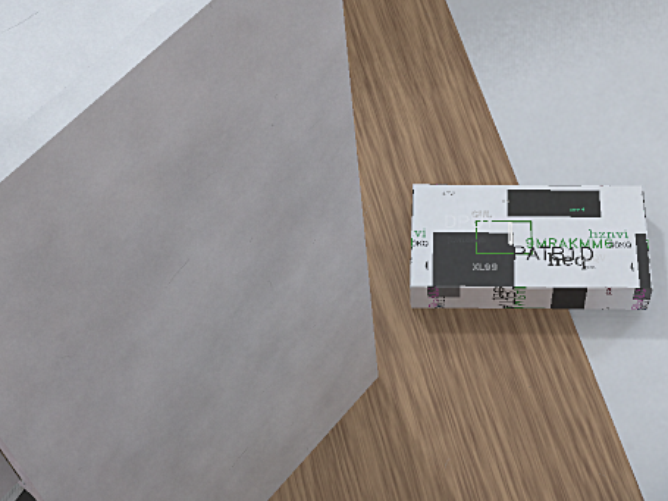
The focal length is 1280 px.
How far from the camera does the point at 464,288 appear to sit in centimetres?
76.8

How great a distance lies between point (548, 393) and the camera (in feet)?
2.47

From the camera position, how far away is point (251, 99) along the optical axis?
48.5 cm

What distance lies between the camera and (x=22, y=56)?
16.68 inches

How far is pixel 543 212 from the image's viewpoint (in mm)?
792

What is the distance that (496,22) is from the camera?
91.4cm

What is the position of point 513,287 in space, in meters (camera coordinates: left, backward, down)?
(-0.107, -0.765, 0.022)

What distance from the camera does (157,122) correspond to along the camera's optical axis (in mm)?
445

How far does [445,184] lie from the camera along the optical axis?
840 mm

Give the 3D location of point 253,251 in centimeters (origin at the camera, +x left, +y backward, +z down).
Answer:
(3.5, -55.3, 0.1)

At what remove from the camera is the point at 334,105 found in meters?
0.54

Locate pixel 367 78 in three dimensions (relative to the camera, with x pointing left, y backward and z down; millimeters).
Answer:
(-24, -893, -120)
